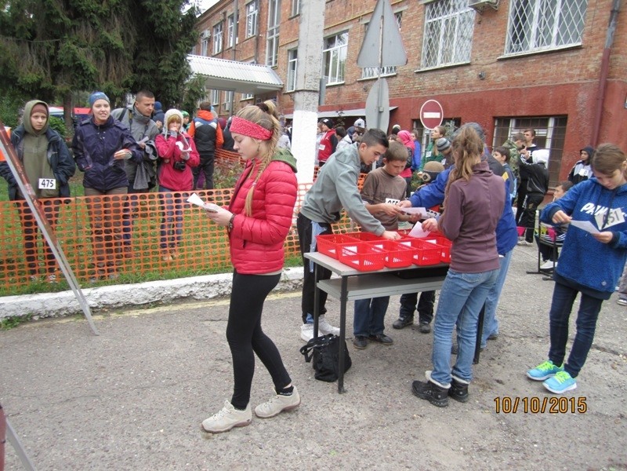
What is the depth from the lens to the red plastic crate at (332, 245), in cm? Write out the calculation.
Edge pixels: (316, 240), (360, 240)
Actual span across the view ≈ 34.4 cm
Span in the image = 360 - 316 = 44 px
Focal length ≈ 490 px
Depth = focal length · actual span / span in the image = 490 · 34.4 / 44 = 383.1 cm
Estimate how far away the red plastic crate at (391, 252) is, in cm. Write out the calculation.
Edge pixels: (369, 244), (410, 246)
Actual span across the view ≈ 30.2 cm
Span in the image = √((410 - 369)² + (246 - 244)²) = 41 px
Depth = focal length · actual span / span in the image = 490 · 30.2 / 41 = 360.9 cm
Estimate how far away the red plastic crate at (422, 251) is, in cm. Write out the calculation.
Edge pixels: (397, 241), (441, 246)
Actual span across the view ≈ 33.2 cm
Span in the image = √((441 - 397)² + (246 - 241)²) = 44 px
Depth = focal length · actual span / span in the image = 490 · 33.2 / 44 = 369.7 cm
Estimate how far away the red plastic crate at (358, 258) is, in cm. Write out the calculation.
Edge pixels: (337, 255), (385, 258)
Actual span across the view ≈ 33.8 cm
Span in the image = √((385 - 337)² + (258 - 255)²) = 48 px
Depth = focal length · actual span / span in the image = 490 · 33.8 / 48 = 345.0 cm
